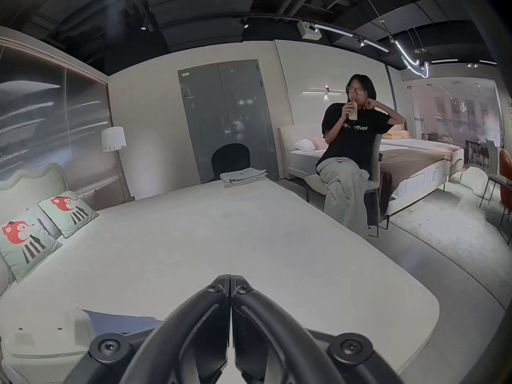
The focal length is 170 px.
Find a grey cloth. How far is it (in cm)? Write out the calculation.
Location: (240, 177)
Edge pixels: (223, 180), (265, 172)
Size in pixels = √((265 − 223)² + (180 − 172)²) = 43 px
Actual size ≈ 29.8 cm
Distance from the camera = focal length × actual size ÷ size in pixels = 170 × 29.8 ÷ 43 = 117.8 cm
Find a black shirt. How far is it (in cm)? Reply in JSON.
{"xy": [353, 141], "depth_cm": 95.1}
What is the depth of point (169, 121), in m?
2.588
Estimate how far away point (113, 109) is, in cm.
234.1
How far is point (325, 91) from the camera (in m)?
2.697
